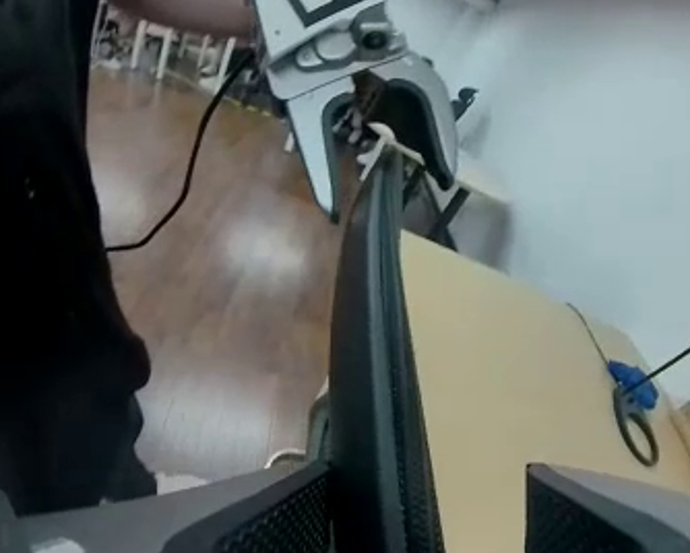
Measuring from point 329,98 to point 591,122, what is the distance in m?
1.929

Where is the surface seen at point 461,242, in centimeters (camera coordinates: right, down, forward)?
(93.3, -29.4, 240.9)

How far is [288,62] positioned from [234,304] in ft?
4.155

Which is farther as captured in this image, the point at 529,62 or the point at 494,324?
the point at 529,62

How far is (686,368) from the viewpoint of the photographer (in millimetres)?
605

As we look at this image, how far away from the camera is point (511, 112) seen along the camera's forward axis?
87.39 inches

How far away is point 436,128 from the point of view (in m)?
0.193

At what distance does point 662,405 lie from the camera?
1.872 feet

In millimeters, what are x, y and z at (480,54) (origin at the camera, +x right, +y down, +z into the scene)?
(1504, -2830, 3247)

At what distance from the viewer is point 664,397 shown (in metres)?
0.614

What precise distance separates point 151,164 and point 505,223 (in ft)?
7.599

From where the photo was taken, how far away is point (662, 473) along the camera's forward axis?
36.1cm

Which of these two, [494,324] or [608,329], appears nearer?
[494,324]

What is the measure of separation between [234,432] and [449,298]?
0.841 metres

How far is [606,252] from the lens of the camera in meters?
1.077

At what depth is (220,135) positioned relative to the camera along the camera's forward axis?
8.264 feet

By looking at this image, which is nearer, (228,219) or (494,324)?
(494,324)
